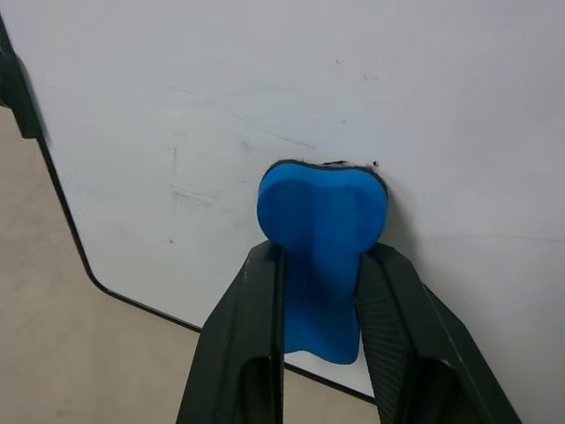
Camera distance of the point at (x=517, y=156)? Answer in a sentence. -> The point at (x=517, y=156) sits about 7.5 cm away.
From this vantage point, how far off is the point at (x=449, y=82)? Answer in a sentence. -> It's about 7.2 cm away.
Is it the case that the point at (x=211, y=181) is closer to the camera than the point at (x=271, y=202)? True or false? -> False
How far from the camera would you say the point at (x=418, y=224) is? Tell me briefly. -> Around 9.3 cm.
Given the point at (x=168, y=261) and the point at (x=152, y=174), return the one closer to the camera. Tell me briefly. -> The point at (x=152, y=174), by the look of it.
